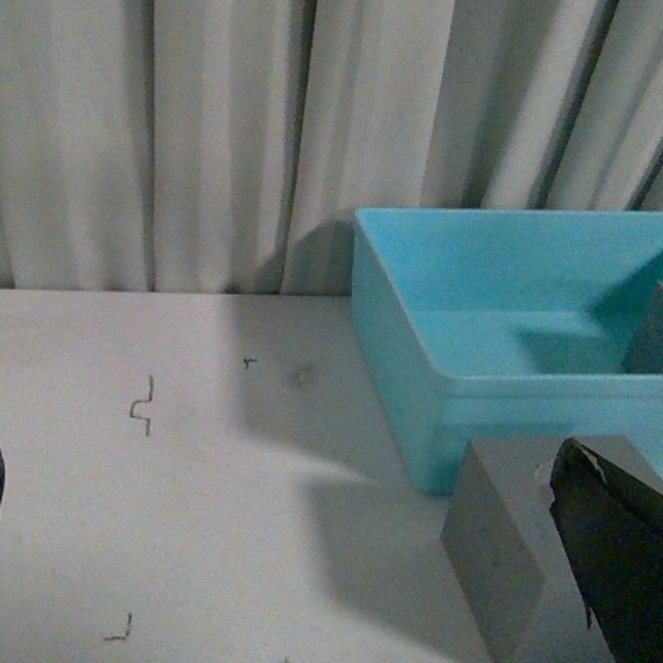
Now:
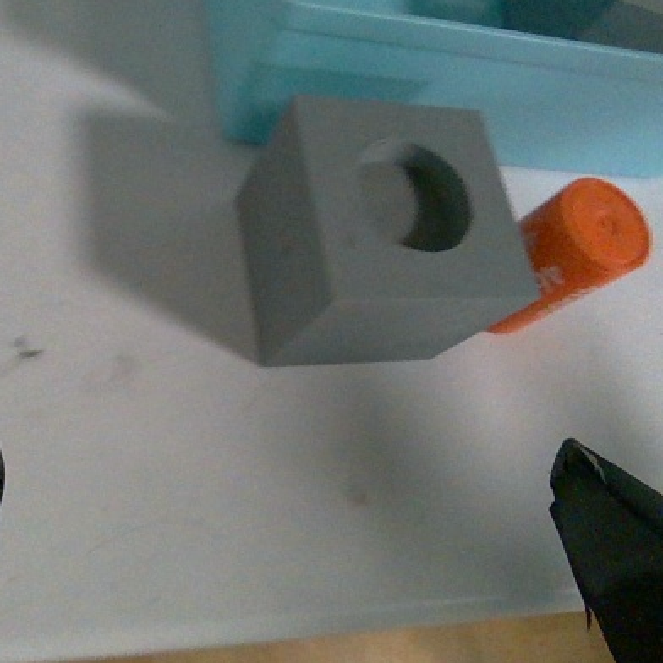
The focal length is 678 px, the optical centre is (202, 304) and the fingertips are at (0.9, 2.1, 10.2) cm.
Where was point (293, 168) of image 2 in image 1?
[484, 491]
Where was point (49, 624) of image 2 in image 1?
out of view
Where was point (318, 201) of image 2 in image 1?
[511, 508]
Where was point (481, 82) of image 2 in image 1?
[620, 416]
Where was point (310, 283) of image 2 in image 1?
[522, 576]
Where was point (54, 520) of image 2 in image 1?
out of view
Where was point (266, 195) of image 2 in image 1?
[466, 524]
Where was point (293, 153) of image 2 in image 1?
[482, 481]
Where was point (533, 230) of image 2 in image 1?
out of view
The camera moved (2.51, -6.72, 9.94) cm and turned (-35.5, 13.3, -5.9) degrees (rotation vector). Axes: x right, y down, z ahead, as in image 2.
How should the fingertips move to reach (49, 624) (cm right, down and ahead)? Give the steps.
In image 1: out of view, so can't triangulate
Depth by eye ≈ 24.6 cm
Right of the camera = (x - centre x) * depth / focal length = (49 - 202) * 24.6 / 678 = -5.6 cm
Down from the camera = (y - centre y) * depth / focal length = (624 - 304) * 24.6 / 678 = 11.6 cm
From the fingertips = (right, down, depth) - fingertips = (-5.6, 11.6, 24.6) - (0.9, 2.1, 10.2) = (-6.5, 9.5, 14.4) cm
Would closing now pinch that exact spot? no
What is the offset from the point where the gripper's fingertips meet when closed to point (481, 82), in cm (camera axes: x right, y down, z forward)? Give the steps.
In image 1: (620, 416)
Lens distortion: too large to triangulate
Depth by eye ≈ 30.0 cm
Right of the camera ≈ 12.5 cm
Down from the camera ≈ -9.9 cm
From the fingertips = (right, down, depth) - fingertips = (12.5, -9.9, 30.0) - (0.9, 2.1, 10.2) = (11.6, -12.0, 19.8) cm
Would closing now pinch that exact spot? no
